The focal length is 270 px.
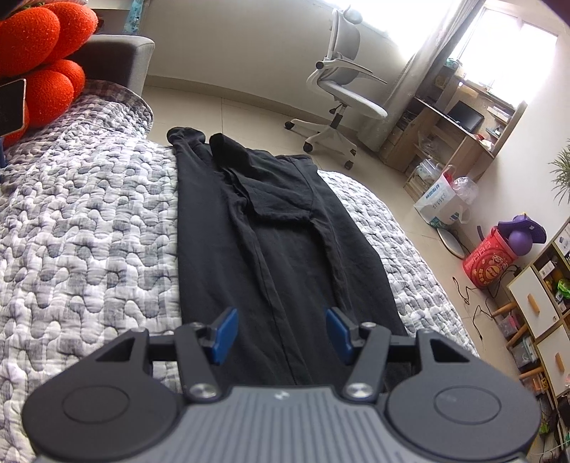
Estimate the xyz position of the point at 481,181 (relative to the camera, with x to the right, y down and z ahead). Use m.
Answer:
(1.530, -0.536, 1.557)

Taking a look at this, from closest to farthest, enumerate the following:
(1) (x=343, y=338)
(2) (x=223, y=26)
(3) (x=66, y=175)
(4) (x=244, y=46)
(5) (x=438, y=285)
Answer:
1. (1) (x=343, y=338)
2. (3) (x=66, y=175)
3. (5) (x=438, y=285)
4. (2) (x=223, y=26)
5. (4) (x=244, y=46)

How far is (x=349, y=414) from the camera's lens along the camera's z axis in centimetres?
4.9

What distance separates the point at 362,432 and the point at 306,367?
0.173 meters

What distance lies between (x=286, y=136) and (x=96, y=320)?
1765 mm

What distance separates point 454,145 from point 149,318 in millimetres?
2384

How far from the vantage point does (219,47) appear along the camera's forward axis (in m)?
1.532

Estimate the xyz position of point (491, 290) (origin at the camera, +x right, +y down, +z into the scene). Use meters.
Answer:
(1.407, 0.262, 1.361)

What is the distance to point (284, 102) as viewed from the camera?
1.995 metres

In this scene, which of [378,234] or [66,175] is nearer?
[66,175]

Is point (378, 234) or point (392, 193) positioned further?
point (392, 193)

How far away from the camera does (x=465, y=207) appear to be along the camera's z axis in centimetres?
150.6

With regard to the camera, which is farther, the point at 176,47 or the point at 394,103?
the point at 394,103

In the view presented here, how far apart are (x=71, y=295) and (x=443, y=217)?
1.970 m

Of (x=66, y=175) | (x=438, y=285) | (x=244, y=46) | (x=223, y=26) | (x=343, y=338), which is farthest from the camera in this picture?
(x=244, y=46)

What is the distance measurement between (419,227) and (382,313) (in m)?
1.534

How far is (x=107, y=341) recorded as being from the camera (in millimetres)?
155

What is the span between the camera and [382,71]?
5.883 feet

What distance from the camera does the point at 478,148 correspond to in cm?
146.8

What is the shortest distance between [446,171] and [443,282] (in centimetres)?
88.3

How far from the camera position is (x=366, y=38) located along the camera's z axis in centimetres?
155.7

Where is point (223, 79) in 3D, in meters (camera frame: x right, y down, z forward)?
(-0.448, -1.348, 1.745)

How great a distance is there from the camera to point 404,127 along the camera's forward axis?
1988mm
